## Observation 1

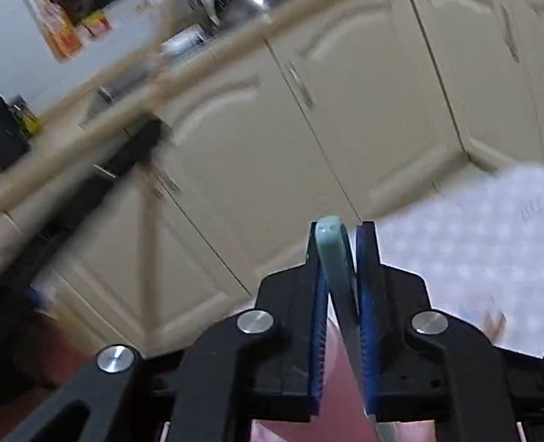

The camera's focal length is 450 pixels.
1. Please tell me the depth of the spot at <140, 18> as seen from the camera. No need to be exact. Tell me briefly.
Estimated at 1493 mm.
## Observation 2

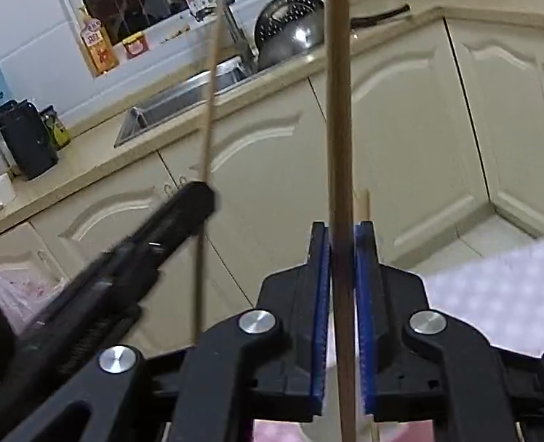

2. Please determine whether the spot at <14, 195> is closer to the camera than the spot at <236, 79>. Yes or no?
yes
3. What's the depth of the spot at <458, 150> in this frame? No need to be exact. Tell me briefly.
Maybe 1315 mm.
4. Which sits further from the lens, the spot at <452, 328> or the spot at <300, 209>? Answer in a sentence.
The spot at <300, 209> is farther.
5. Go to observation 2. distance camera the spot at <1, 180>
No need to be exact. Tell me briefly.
Maybe 1182 mm.
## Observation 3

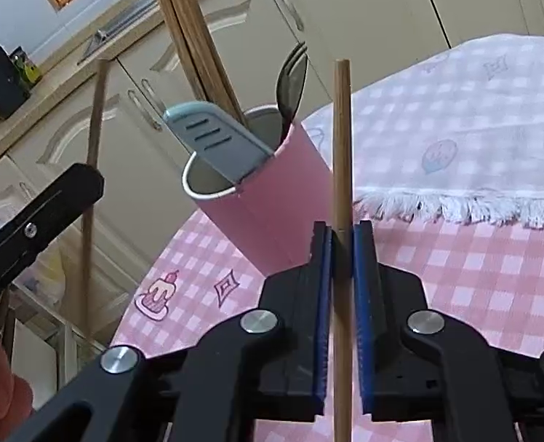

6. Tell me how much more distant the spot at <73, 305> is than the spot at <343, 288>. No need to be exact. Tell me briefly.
Just about 1157 mm.
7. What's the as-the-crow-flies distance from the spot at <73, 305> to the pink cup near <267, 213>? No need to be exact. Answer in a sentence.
The distance is about 1233 mm.
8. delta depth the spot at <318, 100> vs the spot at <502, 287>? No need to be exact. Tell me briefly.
1052 mm.
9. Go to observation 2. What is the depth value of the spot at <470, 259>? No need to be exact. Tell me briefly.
About 1378 mm.
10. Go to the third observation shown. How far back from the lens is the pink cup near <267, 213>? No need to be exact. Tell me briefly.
248 mm.
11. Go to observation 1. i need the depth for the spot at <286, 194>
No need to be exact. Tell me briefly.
About 1318 mm.
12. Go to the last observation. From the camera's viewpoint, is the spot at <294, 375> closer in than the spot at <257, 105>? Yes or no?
yes
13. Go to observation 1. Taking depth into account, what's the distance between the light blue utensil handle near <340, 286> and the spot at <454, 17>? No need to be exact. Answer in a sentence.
The distance is about 1120 mm.
